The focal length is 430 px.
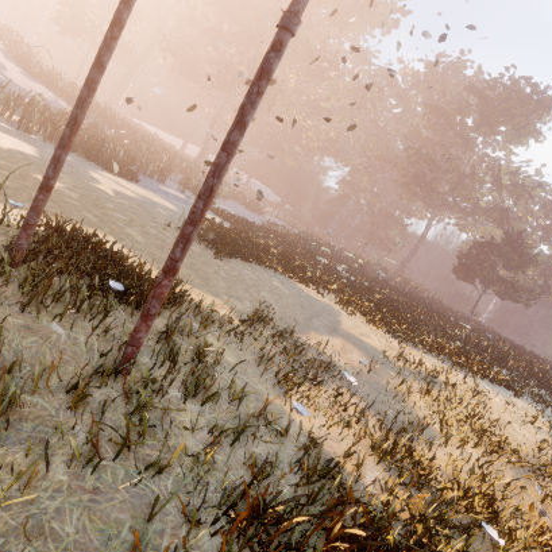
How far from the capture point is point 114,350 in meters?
4.51

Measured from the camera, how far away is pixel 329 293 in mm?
16330

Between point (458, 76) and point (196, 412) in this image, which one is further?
point (458, 76)

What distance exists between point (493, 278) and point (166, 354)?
4043 centimetres

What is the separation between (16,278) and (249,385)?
10.6 feet

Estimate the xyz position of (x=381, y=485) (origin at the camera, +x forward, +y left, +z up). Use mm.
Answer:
(5464, -1223, -2444)

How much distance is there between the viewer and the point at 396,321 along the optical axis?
618 inches

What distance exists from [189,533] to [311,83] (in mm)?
59879

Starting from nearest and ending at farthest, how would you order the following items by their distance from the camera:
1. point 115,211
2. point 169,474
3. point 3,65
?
point 169,474, point 115,211, point 3,65

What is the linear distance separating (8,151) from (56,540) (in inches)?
484

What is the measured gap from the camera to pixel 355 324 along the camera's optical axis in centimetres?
1402

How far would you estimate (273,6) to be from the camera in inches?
2038

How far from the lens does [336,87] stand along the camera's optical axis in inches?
2276

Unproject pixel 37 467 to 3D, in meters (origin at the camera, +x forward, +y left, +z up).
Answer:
(3.06, 1.69, -1.34)

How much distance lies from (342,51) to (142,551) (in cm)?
6877

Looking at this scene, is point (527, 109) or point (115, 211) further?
point (527, 109)

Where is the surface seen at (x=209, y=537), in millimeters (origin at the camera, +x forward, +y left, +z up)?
(3309, 495, -1889)

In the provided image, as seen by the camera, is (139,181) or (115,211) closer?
(115,211)

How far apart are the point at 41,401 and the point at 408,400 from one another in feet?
28.3

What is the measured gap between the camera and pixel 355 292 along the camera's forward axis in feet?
59.6

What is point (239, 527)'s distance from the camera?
3.45 m

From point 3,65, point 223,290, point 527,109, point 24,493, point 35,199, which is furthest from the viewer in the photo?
point 527,109

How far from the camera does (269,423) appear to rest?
507 cm
